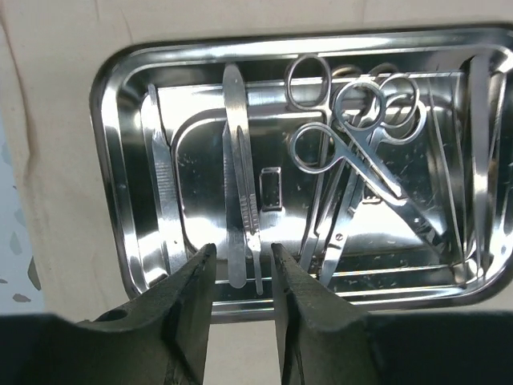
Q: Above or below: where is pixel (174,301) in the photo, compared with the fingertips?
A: Pixel (174,301) appears below the fingertips in the photo.
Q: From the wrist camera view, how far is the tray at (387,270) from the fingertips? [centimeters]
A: 10.7cm in a straight line.
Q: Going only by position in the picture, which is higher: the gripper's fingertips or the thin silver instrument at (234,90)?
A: In the picture, the thin silver instrument at (234,90) appears higher than the gripper's fingertips.
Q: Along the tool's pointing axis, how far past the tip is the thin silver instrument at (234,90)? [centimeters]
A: The thin silver instrument at (234,90) is 7.4cm ahead.
